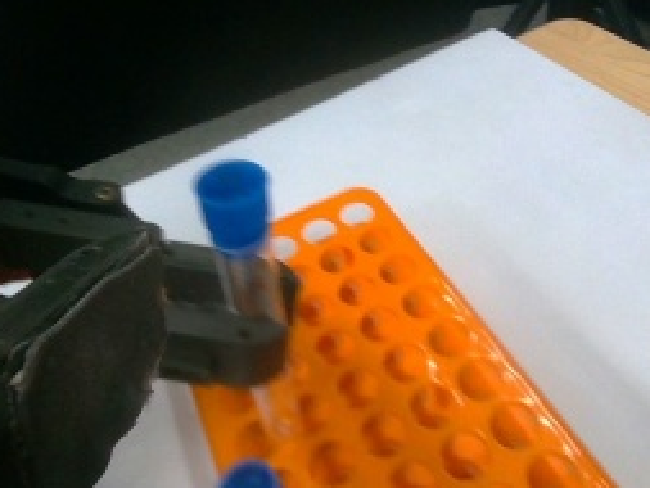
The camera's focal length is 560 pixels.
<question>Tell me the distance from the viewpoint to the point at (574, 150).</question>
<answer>374 mm</answer>
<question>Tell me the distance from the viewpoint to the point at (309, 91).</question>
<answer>1289 mm</answer>
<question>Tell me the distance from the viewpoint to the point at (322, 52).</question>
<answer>1231 mm</answer>
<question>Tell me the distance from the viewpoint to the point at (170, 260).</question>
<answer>162 mm</answer>
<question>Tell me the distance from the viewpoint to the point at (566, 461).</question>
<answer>199 mm</answer>
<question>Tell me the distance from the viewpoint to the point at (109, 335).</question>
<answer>74 mm</answer>
